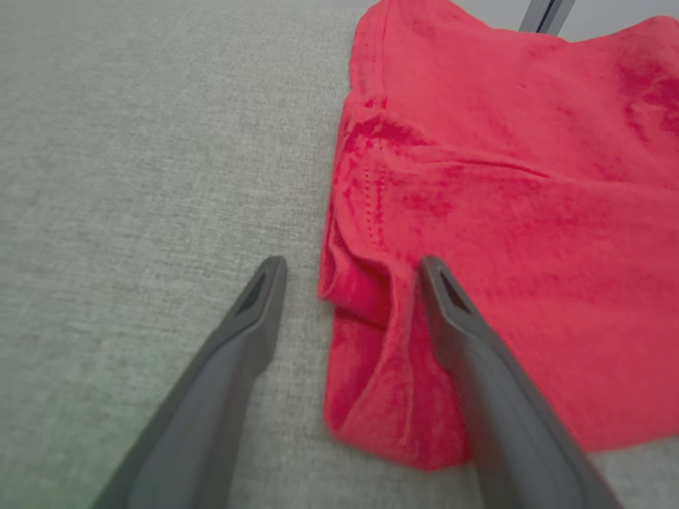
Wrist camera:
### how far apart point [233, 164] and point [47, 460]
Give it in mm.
95 mm.

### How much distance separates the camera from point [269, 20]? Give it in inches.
8.3 in.

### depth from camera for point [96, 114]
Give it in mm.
138 mm.

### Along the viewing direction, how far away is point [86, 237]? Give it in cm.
10.4 cm.

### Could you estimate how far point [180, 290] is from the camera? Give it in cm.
9.7 cm.

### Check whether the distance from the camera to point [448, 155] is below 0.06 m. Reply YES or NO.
NO.

